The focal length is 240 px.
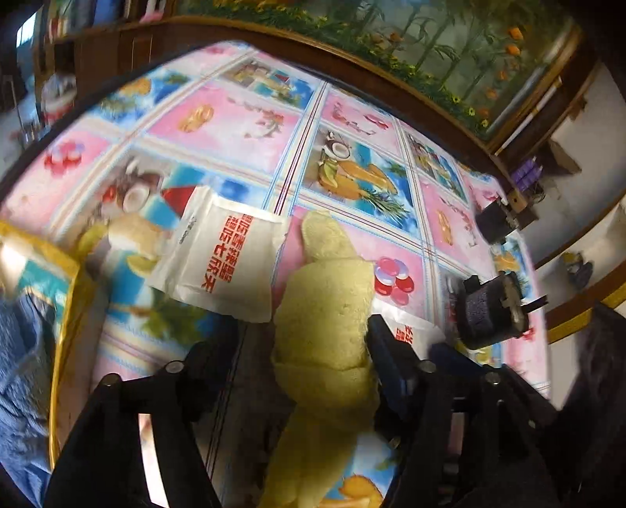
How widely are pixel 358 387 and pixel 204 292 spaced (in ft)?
0.30

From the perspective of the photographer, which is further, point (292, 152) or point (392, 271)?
point (292, 152)

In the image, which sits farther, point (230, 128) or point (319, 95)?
point (319, 95)

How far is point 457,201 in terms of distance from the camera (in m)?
0.31

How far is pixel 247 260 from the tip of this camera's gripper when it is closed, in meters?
0.04

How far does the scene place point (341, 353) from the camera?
98 millimetres

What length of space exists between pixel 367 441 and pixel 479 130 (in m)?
1.43

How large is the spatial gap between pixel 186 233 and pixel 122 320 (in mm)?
64

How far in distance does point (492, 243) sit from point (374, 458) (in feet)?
1.15

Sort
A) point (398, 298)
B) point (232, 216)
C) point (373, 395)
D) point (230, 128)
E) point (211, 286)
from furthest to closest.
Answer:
point (230, 128) → point (398, 298) → point (232, 216) → point (211, 286) → point (373, 395)

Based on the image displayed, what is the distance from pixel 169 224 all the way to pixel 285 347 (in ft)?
0.34

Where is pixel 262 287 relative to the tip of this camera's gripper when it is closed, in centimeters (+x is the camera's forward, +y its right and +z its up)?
(0.3, -2.2, 1.8)

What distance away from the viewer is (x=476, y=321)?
0.16 m

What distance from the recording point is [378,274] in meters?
0.18

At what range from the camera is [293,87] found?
0.985ft

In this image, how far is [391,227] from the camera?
0.691 feet

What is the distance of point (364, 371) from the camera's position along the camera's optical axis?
0.317 feet

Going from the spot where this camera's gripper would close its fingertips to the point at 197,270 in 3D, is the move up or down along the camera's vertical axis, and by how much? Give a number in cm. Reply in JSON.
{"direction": "up", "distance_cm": 2.7}

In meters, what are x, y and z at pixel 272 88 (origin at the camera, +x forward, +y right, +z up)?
(0.274, -0.040, 0.233)

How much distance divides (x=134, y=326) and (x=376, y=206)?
0.705ft

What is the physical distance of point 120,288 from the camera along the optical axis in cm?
10.8

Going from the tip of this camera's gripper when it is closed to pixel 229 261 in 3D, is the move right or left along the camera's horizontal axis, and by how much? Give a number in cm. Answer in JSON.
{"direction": "left", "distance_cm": 4.0}

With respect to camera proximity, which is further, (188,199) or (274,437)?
(188,199)

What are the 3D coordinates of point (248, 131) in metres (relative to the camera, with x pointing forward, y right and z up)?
(0.209, -0.051, 0.122)

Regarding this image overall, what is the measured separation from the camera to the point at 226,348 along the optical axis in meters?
0.09

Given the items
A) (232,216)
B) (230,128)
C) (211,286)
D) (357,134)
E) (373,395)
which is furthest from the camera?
(357,134)

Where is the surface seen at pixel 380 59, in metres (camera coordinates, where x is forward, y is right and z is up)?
(0.769, 0.356, 0.884)
